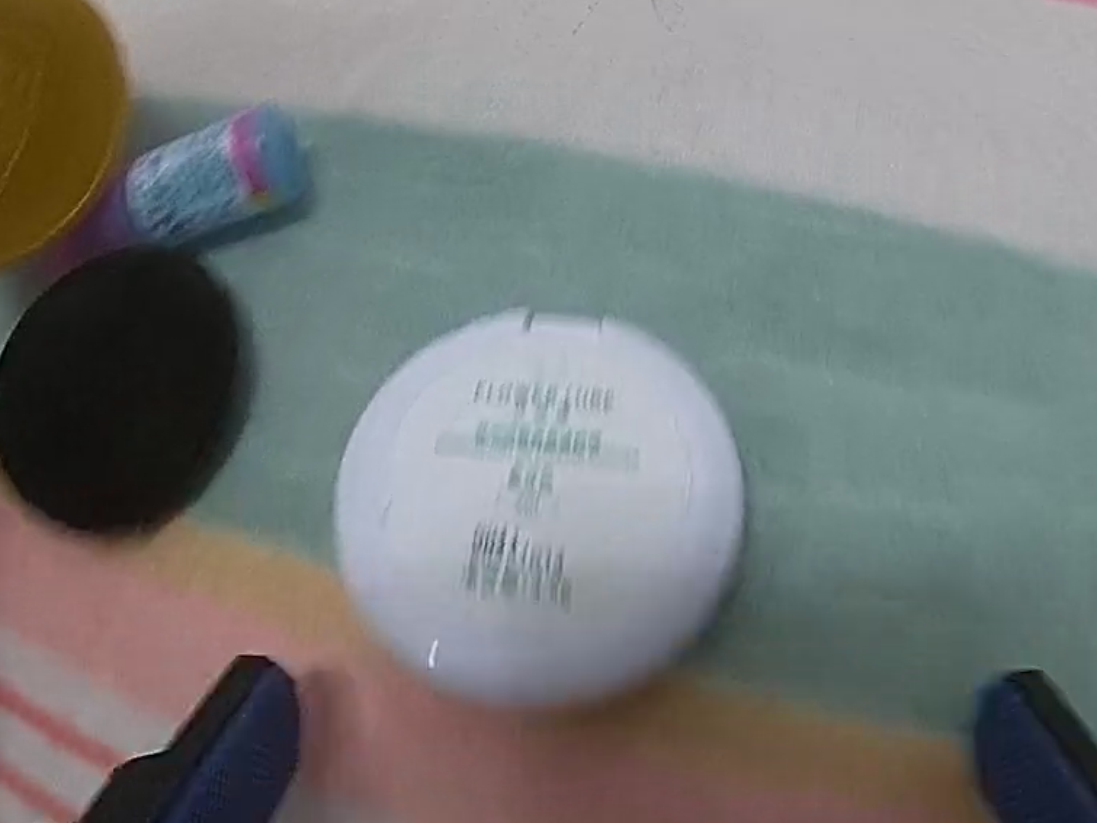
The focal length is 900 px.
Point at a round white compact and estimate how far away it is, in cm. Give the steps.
Position in the image: (542, 505)
Opposite edges: (332, 495), (745, 527)
Apparent size = √((745 − 332)² + (527 − 495)²) = 414 px
True size ≈ 5.6 cm
Distance = focal length × true size / apparent size = 900 × 5.6 / 414 = 12.2 cm
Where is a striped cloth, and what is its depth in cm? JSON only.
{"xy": [916, 205], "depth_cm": 15.1}
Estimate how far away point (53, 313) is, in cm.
14.0
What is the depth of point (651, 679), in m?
0.121
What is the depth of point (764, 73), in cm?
16.6
